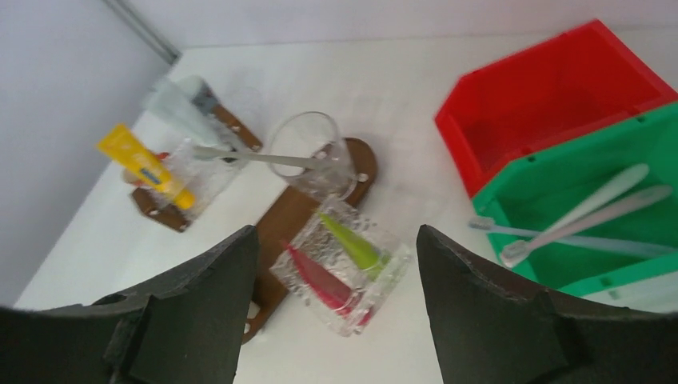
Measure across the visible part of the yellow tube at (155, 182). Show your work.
Actual size ≈ 14.5 cm
Edges: (108, 134), (182, 209)
Apparent size = √((182 − 108)² + (209 − 134)²) = 105 px
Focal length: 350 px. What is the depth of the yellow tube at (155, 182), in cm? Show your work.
Depth = focal length × actual size ÷ apparent size = 350 × 14.5 ÷ 105 = 48.3 cm
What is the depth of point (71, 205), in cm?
72.8
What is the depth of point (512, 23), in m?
0.46
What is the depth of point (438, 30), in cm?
51.0
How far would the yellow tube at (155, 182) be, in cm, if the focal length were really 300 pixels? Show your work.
Depth = focal length × actual size ÷ apparent size = 300 × 14.5 ÷ 105 = 41.4 cm
